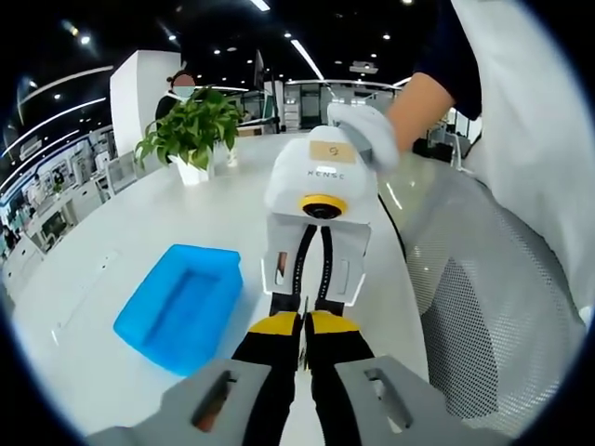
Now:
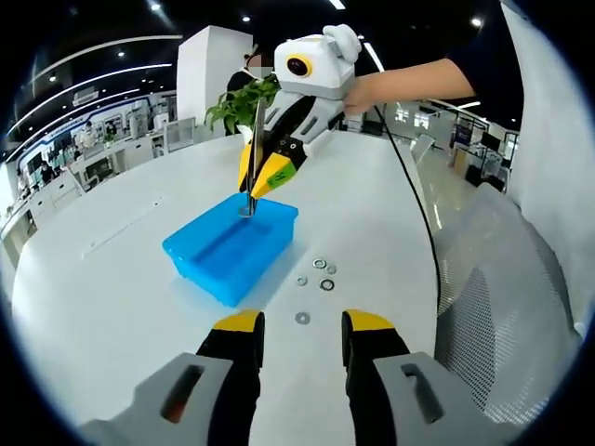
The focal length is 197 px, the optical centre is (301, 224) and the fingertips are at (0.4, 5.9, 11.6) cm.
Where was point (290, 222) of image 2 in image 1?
[235, 268]
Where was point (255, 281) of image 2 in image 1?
[214, 346]
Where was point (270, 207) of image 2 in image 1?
[209, 256]
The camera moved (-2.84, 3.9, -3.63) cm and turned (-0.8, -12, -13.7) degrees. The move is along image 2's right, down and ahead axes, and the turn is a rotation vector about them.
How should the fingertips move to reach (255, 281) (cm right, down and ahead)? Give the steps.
Match in image 1: (214, 346)
Lens distortion: too large to triangulate
Depth by eye ≈ 22.8 cm
Right of the camera ≈ -5.6 cm
Down from the camera ≈ 6.9 cm
Offset = (right, down, depth) - fingertips = (-5.6, 6.9, 22.8) - (0.4, 5.9, 11.6) = (-6.0, 1.0, 11.2) cm
Between the fingers? no
